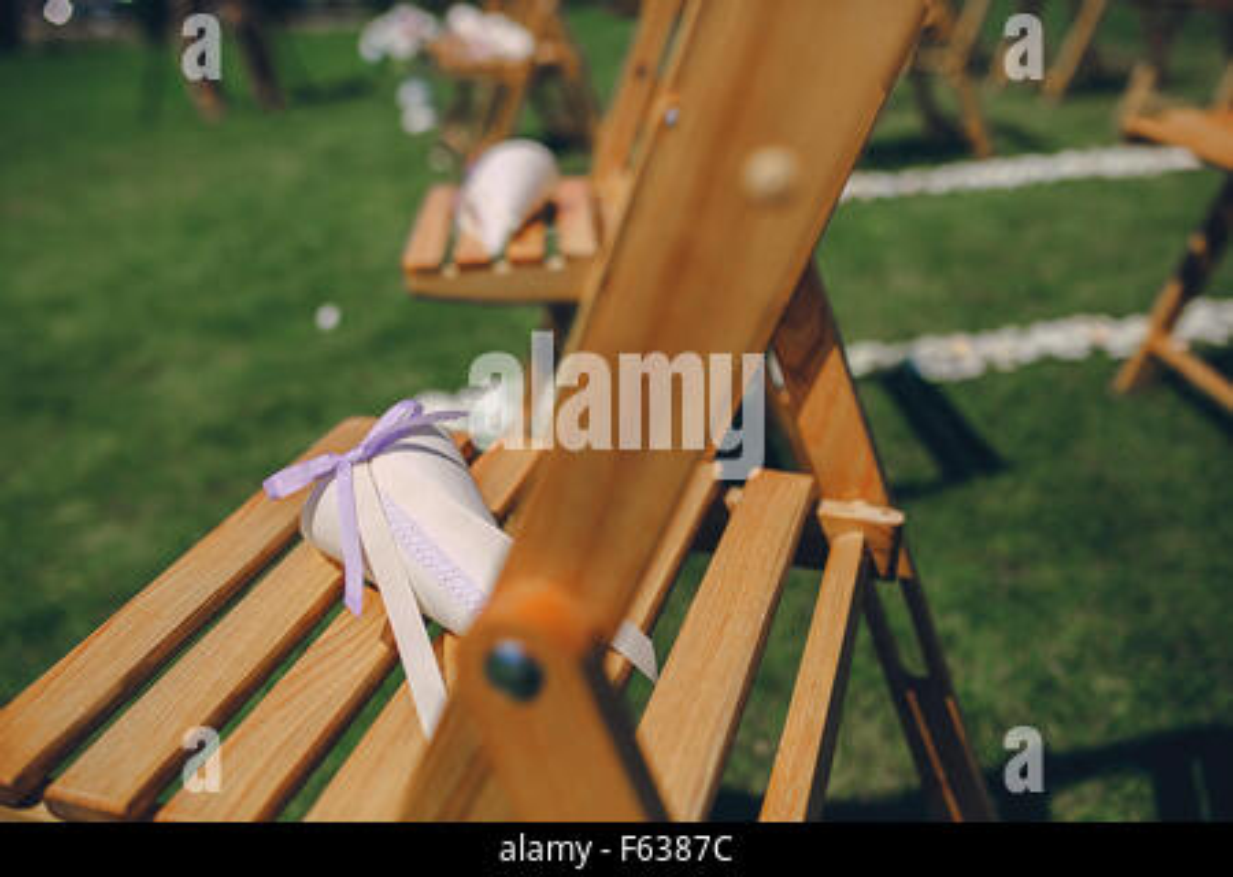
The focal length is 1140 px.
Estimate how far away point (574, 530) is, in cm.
41.8
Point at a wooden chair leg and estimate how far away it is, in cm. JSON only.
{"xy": [535, 722], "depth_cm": 43.0}
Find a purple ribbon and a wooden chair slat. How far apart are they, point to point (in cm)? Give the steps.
Purple ribbon: at (346, 489), depth ≈ 64.4 cm
Wooden chair slat: at (721, 645), depth ≈ 60.5 cm
Difference in the image plane ≈ 22.4 cm
Depth difference = 64.4 - 60.5 = 3.9 cm
Total distance = √(difference in the image plane² + depth difference²) = √(22.4² + 3.9²) = 22.7 cm
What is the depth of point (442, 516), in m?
0.630
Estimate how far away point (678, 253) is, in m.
0.394
